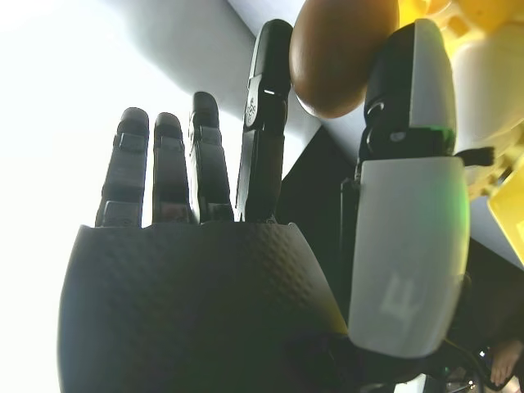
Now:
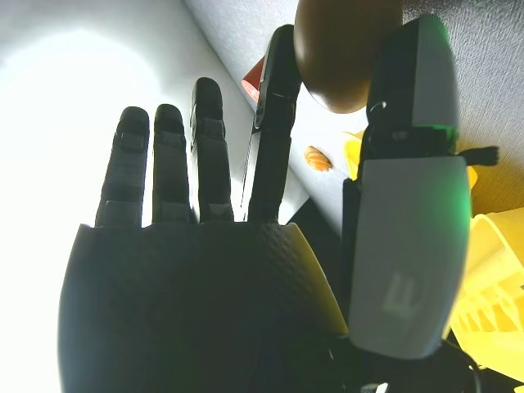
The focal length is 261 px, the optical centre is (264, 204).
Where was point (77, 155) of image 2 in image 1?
[16, 103]
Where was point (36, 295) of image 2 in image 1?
[31, 272]
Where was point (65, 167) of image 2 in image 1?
[8, 121]
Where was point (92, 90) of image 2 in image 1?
[2, 8]
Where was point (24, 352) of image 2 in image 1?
[41, 329]
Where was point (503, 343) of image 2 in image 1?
out of view
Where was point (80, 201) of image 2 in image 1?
[42, 162]
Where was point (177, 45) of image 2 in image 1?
out of view
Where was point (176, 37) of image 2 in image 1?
out of view
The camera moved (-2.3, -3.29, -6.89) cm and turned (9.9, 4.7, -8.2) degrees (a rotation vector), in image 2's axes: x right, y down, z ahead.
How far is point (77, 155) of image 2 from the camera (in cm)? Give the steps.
In image 1: (16, 103)
Lens distortion: too large to triangulate
Estimated depth ≈ 30.8 cm
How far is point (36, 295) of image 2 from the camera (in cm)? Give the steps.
In image 1: (31, 272)
Lens distortion: too large to triangulate
Estimated depth ≈ 35.9 cm
